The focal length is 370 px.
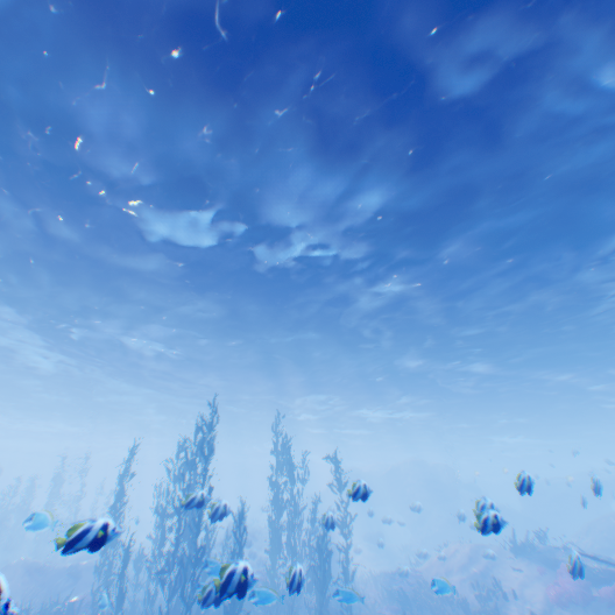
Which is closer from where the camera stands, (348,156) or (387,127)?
(387,127)

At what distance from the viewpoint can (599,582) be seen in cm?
1573

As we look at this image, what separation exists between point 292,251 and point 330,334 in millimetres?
7173

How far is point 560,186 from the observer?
1017 cm

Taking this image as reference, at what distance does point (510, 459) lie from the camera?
64700 mm

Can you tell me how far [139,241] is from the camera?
1225 cm

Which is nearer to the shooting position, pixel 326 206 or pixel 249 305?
pixel 326 206

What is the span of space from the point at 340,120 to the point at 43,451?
280 ft

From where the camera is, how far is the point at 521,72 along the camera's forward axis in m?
7.58

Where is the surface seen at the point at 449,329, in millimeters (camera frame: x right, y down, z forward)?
(6732, 1056, 18079)

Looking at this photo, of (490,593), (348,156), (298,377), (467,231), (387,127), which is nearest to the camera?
(387,127)

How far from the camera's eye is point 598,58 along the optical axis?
7372mm

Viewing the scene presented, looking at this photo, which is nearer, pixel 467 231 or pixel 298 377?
pixel 467 231

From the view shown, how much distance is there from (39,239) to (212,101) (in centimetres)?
832

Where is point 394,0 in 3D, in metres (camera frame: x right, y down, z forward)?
(1.45, -5.17, 6.51)

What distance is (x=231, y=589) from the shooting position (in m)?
5.20

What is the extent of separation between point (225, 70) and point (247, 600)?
19503 millimetres

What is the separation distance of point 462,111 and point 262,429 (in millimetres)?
40368

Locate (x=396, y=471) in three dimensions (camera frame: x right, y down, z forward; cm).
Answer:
(989, 1836, 4159)

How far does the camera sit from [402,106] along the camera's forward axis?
8172mm

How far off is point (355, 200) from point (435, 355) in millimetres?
13412

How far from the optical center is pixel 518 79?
303 inches

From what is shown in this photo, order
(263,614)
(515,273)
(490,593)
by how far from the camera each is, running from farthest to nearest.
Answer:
(490,593) > (263,614) > (515,273)
